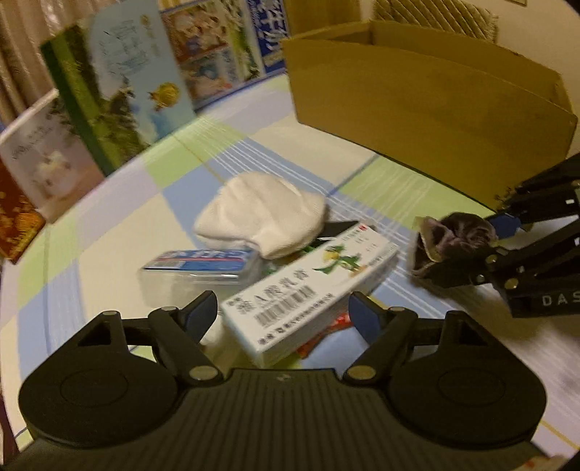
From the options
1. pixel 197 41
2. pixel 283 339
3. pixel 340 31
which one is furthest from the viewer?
pixel 197 41

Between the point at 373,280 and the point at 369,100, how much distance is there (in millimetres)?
192

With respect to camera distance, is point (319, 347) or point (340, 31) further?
point (340, 31)

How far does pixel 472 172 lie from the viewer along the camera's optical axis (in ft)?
0.690

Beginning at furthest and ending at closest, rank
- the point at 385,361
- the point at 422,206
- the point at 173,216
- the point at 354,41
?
the point at 354,41
the point at 173,216
the point at 422,206
the point at 385,361

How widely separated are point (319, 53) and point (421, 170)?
6.80 inches

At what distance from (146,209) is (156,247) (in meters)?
0.074

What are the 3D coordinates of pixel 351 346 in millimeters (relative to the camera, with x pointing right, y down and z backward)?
(46, 80, -170)

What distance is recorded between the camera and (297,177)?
0.970ft

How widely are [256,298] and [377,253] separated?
0.090m

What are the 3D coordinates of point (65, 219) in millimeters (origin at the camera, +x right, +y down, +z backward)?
(-364, -18, -345)

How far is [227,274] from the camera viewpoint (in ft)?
0.559

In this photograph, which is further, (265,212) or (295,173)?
(295,173)

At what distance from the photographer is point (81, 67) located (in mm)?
263

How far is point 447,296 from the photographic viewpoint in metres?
0.175

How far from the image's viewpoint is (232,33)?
0.434 meters

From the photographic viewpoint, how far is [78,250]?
287mm

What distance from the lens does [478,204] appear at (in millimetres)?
224

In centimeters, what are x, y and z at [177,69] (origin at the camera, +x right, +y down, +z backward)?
(-18.5, -28.0, -38.6)

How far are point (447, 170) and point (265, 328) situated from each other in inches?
9.11

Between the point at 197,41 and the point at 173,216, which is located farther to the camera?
the point at 197,41

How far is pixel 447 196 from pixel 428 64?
0.132 m

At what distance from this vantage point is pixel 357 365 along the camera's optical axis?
64 millimetres
